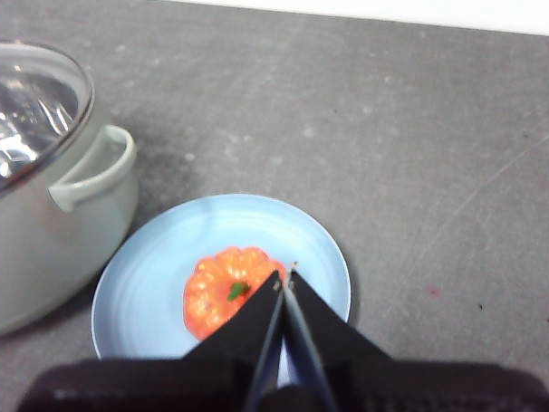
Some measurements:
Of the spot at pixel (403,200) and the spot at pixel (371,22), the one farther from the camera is the spot at pixel (371,22).
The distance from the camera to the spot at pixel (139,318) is 33.1 centimetres.
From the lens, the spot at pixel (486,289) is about 33.9 centimetres away.
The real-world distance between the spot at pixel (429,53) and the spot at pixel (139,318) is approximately 54.1 centimetres.
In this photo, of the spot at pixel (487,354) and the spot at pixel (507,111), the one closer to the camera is the spot at pixel (487,354).
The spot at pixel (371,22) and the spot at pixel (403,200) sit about 41.8 centimetres from each other.
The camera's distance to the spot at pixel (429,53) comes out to 60.6 centimetres.
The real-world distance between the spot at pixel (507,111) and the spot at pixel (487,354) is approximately 32.8 centimetres.
